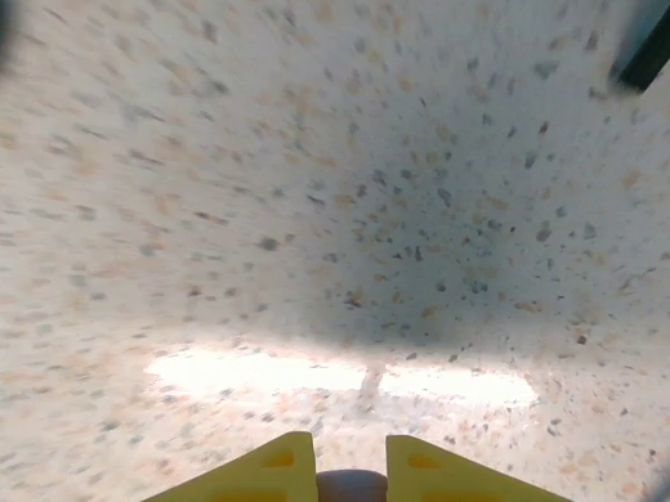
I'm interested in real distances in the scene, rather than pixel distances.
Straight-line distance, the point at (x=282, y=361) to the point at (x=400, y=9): 85 millimetres.
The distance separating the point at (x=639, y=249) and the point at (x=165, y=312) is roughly 113 millimetres.
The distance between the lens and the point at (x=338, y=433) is 129 millimetres.
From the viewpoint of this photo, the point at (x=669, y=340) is 113 millimetres away.
